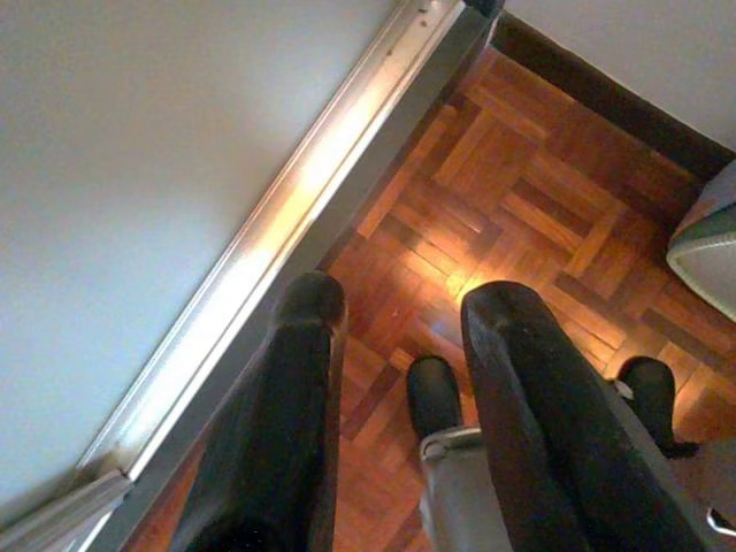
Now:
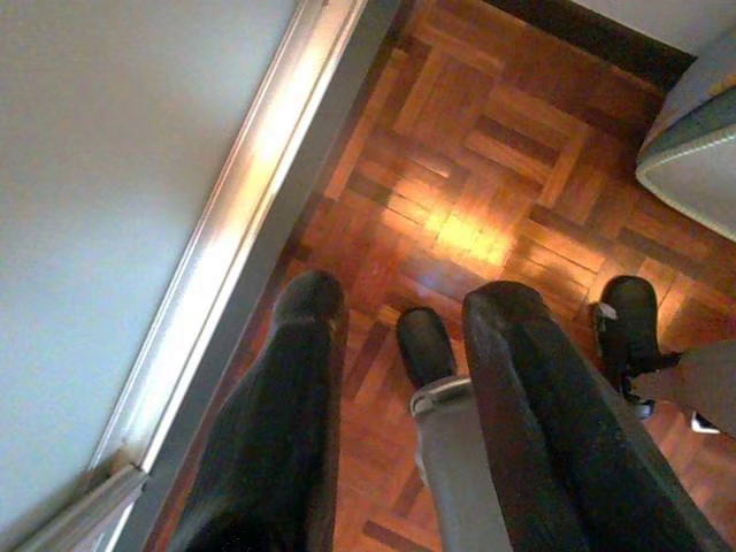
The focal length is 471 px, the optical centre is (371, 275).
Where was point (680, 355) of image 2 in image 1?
[697, 445]
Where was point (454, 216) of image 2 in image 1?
[481, 271]
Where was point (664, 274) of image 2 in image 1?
[685, 361]
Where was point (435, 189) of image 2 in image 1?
[466, 242]
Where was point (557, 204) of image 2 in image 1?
[584, 274]
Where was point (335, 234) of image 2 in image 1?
[360, 270]
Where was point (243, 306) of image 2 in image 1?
[261, 326]
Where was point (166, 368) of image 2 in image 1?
[174, 375]
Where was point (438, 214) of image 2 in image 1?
[465, 267]
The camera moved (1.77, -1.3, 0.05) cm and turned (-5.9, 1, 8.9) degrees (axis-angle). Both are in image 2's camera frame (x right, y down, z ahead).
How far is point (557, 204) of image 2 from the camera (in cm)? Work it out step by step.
Match in image 1: (584, 274)
Lens distortion: small
Without the rotation = (584, 274) rotated by (5.9, -1, -8.9) degrees = (570, 193)
Disparity in x = 570 - 557 = 13 px
Pixels from centre = 570 - 371 = 199 px
Depth = (focal length * move right - pixels from centre * move ahead) / disparity = (471 * 1.77 - 199 * 0.05) / 13 = (833.67 - 9.95) / 13 = 823.72 / 13 = 63.4 cm
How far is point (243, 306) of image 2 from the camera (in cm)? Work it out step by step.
Match in image 1: (261, 326)
Lens distortion: small
Without the rotation = (261, 326) rotated by (5.9, -1, -8.9) degrees = (259, 295)
Disparity in x = 259 - 243 = 16 px
Pixels from centre = 259 - 371 = -112 px
Depth = (focal length * move right - pixels from centre * move ahead) / disparity = (471 * 1.77 - (-112) * 0.05) / 16 = (833.67 - (-5.6)) / 16 = 839.27 / 16 = 52.5 cm
